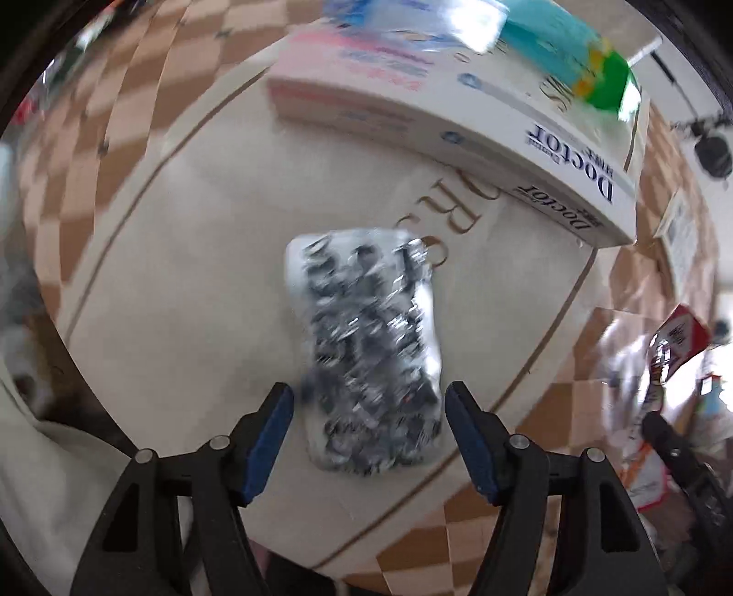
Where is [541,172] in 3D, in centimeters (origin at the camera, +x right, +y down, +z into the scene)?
(8.5, -7.0, 10.9)

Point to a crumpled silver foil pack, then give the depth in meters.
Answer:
(366,339), 0.122 meters

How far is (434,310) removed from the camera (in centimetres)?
13.6

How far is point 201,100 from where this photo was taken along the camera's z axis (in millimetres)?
118

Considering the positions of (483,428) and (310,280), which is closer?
(483,428)

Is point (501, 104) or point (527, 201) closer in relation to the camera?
point (501, 104)

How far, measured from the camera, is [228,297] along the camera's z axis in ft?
0.416

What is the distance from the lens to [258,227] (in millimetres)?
127

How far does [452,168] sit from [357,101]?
2.49 inches

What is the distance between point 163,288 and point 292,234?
0.078 metres

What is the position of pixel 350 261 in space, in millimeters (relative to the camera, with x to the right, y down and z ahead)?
(-9, -22, 123)

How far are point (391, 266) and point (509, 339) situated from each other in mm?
79

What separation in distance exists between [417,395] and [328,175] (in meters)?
0.115

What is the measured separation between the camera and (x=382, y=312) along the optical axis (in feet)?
0.403

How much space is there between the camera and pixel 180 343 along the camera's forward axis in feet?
0.408

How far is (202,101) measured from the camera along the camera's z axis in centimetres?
11.9

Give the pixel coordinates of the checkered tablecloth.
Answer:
(79, 201)

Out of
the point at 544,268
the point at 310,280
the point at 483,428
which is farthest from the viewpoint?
the point at 544,268

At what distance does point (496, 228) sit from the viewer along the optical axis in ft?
0.458
